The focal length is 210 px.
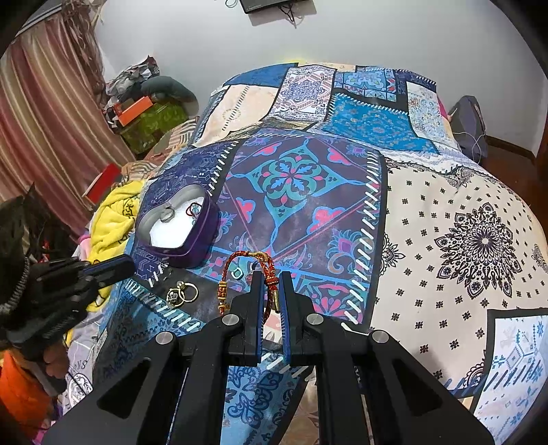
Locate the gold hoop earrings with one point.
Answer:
(183, 294)

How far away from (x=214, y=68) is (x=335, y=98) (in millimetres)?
1244

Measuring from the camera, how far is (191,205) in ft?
0.787

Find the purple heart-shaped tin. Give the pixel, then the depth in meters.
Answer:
(191, 246), 0.194 meters

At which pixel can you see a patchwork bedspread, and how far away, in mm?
(428, 212), 166 mm

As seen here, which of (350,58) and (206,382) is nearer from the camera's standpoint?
(206,382)

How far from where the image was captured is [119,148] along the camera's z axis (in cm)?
143.0

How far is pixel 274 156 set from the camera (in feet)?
0.848

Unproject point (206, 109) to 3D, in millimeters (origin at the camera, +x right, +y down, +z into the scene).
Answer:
(-197, -377, 586)

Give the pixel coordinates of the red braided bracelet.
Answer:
[240, 260]

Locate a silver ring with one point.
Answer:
[168, 215]

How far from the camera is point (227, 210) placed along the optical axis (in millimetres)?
250

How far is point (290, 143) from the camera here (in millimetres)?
268

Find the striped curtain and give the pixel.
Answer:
(41, 113)

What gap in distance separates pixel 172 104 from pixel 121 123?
461 mm

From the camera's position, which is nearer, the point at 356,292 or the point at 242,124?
the point at 356,292

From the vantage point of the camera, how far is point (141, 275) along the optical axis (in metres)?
0.214

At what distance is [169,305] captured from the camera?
0.602 feet

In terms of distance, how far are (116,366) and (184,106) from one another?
6.261 ft

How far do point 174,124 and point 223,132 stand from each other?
1.285 meters

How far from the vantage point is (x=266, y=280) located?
12.0 centimetres

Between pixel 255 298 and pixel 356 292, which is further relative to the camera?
pixel 356 292

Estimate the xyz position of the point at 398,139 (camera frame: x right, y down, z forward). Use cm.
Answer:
(28.1, -18.6, 36.2)
